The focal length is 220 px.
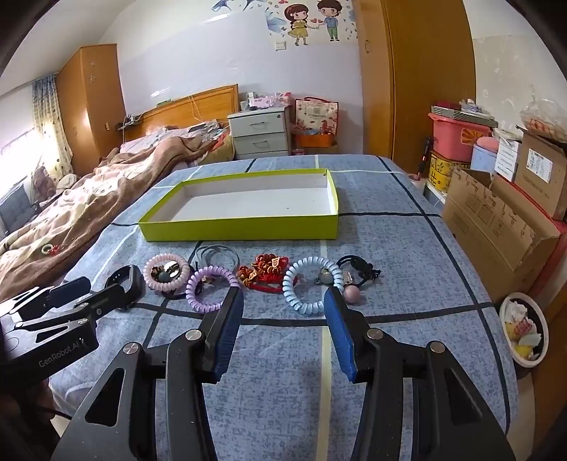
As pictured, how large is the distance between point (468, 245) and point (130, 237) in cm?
87.5

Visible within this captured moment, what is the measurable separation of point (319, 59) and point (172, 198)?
177.3 cm

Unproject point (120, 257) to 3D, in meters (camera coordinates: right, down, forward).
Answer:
(-0.242, 0.029, 0.261)

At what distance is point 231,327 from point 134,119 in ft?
8.416

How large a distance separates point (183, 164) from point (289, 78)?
1244 mm

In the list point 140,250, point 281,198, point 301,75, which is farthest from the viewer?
point 301,75

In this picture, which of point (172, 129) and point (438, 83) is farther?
point (172, 129)

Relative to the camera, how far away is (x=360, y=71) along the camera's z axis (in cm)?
132.5

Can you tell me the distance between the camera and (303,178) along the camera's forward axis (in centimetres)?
35.8

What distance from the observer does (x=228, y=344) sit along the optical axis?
0.268 feet

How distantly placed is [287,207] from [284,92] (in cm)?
170.4

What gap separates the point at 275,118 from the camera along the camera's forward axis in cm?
128.0

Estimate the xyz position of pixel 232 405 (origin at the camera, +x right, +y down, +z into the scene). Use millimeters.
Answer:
(-34, 114, 113)

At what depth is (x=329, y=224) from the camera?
0.237 metres

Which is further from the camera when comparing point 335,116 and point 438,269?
point 335,116

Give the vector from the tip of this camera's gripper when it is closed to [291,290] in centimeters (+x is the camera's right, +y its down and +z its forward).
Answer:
(0.7, 0.8, 5.5)

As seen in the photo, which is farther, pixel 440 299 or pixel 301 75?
pixel 301 75

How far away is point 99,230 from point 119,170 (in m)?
0.930

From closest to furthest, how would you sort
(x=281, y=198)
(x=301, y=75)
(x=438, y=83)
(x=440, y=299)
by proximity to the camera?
(x=440, y=299) → (x=281, y=198) → (x=438, y=83) → (x=301, y=75)

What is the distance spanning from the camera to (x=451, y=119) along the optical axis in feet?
2.084

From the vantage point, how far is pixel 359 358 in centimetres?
6.6

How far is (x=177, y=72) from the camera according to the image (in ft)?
4.863

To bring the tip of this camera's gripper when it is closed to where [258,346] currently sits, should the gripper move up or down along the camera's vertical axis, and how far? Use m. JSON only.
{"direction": "down", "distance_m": 0.047}

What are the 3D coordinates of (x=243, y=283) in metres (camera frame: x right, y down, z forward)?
(-0.038, 0.045, 0.208)

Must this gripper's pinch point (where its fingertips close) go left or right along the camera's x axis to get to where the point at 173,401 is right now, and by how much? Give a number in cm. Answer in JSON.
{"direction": "left", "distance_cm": 3.2}

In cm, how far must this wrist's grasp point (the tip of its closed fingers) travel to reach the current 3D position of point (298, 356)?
5.3

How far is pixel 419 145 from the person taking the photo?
0.918 meters
